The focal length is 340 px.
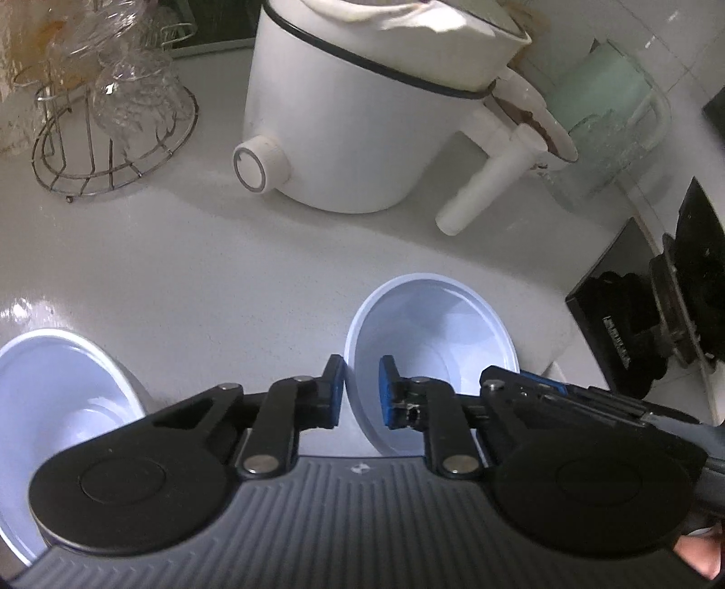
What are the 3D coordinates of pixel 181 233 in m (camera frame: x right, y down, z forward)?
(-0.122, -0.036, 0.206)

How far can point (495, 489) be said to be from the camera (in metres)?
0.051

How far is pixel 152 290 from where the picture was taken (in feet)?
0.604

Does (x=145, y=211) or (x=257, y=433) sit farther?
(x=145, y=211)

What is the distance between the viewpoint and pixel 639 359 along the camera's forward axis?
334mm

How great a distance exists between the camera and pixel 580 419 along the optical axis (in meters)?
0.074

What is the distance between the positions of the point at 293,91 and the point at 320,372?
0.163 meters

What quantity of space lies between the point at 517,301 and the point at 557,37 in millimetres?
754

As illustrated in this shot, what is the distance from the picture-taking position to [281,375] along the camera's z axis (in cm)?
19.4

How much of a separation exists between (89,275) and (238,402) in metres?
0.168

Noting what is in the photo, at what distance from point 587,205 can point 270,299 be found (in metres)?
0.508

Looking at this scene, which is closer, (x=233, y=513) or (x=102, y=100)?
(x=233, y=513)

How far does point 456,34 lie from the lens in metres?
0.117

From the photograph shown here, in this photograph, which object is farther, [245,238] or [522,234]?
[522,234]

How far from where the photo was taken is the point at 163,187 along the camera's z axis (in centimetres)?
21.4

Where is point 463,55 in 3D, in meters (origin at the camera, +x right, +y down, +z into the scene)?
(0.049, -0.112, 0.133)

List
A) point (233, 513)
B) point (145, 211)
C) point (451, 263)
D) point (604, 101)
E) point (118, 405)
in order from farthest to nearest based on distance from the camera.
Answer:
point (604, 101)
point (451, 263)
point (145, 211)
point (118, 405)
point (233, 513)

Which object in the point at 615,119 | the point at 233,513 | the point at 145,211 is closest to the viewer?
the point at 233,513

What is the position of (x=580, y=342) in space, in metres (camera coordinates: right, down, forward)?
(0.233, 0.060, 0.309)

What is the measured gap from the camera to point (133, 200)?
0.201 meters

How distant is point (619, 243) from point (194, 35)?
0.673 metres

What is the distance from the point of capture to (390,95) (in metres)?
0.154

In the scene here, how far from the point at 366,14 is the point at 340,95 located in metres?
0.049
